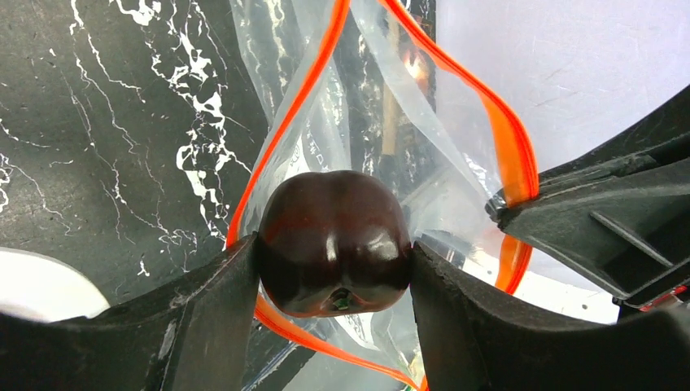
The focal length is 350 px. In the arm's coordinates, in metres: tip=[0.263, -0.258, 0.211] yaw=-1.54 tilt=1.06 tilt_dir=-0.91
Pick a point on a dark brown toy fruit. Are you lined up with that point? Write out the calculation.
Dark brown toy fruit: pixel (334, 232)
Where the gripper would land, going straight down: (119, 174)
Gap right in the picture: about -0.020 m, after correcting for the viewing angle (in raw pixels, the point is right of the landing spot)
Gap up in the picture: about 0.016 m, after correcting for the viewing angle (in raw pixels, the point is below the landing spot)
Picture right, in the arm's axes = (cos(yaw), sin(yaw)) = (cos(-1.54), sin(-1.54)) = (0.031, -1.000)
Picture up, in the arm's axes = (-sin(yaw), cos(yaw)) = (1.000, 0.031)
Move = gap right * picture right + gap up * picture up = -0.020 * (0.031, -1.000) + 0.016 * (1.000, 0.031) = (0.015, 0.020) m
Goal = tip + move = (0.263, -0.258) + (0.015, 0.020) = (0.278, -0.238) m
Length of the move = sqrt(0.015^2 + 0.020^2) = 0.025 m
Lined up (within 0.02 m)? 0.025 >= 0.02, so no
